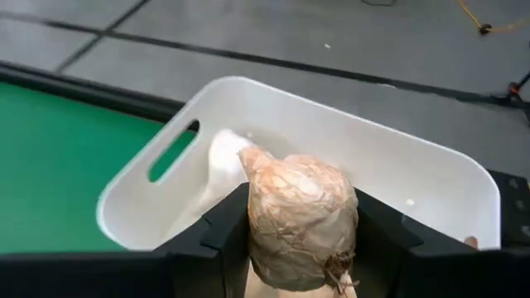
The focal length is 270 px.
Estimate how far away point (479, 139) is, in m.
1.388
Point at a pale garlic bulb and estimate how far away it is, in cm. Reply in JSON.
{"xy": [302, 199], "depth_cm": 7.8}
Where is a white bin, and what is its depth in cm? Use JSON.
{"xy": [420, 176], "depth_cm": 19.7}
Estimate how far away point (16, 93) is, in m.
0.329
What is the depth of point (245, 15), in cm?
213.2
